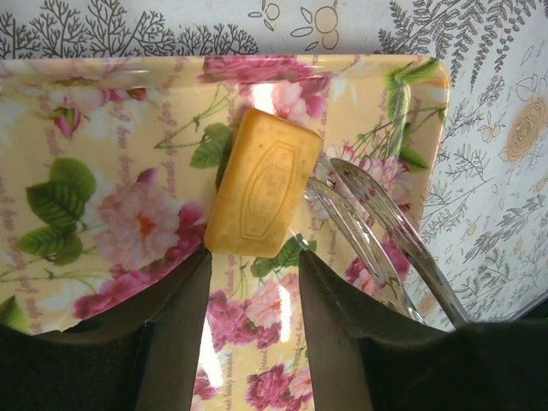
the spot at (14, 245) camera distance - 111 mm
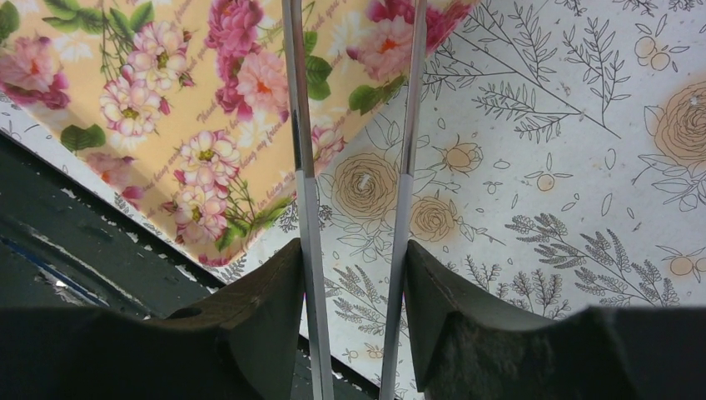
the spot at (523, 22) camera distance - 175 mm
